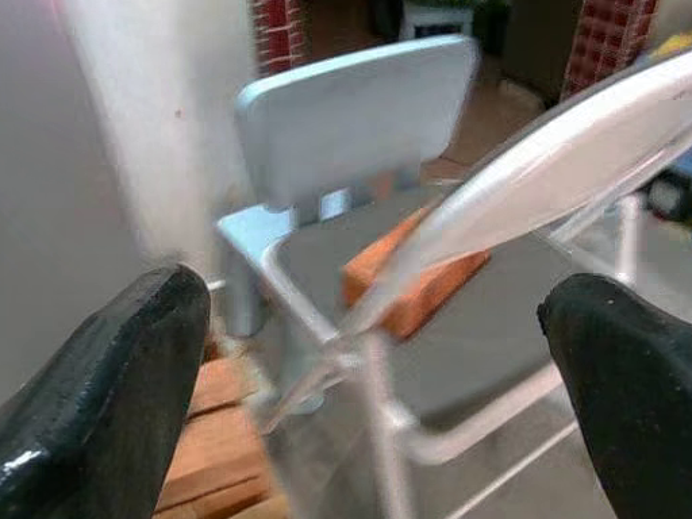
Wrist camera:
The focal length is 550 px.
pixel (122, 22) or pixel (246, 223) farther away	pixel (246, 223)
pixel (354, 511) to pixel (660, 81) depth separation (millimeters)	514
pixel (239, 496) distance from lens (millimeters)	772
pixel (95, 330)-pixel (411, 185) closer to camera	pixel (95, 330)
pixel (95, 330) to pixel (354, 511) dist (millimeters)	867
